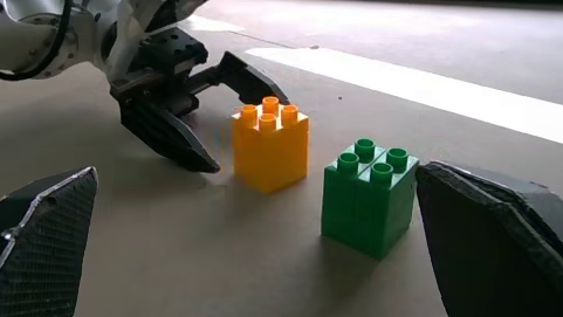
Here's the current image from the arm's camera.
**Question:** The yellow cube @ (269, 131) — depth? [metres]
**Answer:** Looks like 0.242 m.

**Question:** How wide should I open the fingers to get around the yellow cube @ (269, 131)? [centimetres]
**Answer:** That'd be about 4.0 cm.

